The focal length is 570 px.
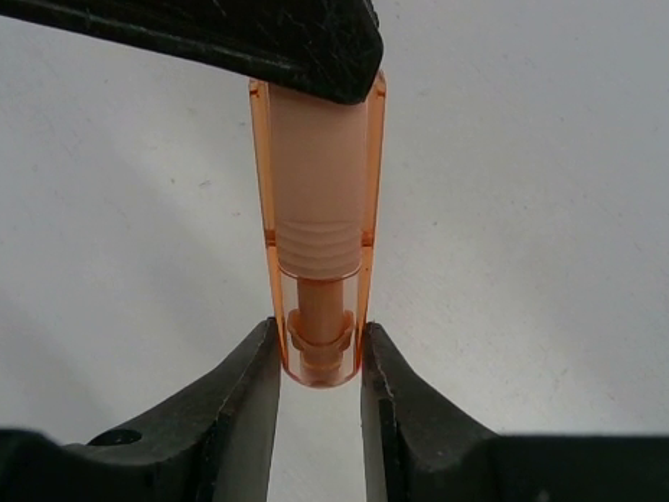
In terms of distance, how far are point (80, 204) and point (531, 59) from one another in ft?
0.994

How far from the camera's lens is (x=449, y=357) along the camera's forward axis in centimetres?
31.8

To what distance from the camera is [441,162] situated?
0.354 metres

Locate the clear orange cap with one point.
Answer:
[316, 207]

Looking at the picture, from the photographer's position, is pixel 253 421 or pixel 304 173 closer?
pixel 253 421

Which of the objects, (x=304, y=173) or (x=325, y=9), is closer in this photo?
(x=325, y=9)

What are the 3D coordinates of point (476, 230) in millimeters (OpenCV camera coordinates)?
(86, -13, 342)

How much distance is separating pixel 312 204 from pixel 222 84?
0.853ft

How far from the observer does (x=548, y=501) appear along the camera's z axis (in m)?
0.031

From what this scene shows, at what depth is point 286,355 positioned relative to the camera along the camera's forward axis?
0.142m

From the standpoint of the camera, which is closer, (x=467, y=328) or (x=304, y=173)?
(x=304, y=173)

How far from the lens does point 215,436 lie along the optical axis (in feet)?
0.249

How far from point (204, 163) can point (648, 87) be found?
30.1 centimetres

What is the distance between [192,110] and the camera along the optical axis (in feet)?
1.157

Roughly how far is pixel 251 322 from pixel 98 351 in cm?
8.3

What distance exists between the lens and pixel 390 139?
0.356m

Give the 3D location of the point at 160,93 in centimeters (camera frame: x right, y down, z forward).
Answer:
(-10.7, -9.7, 35.5)

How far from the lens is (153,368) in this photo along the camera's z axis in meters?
0.305
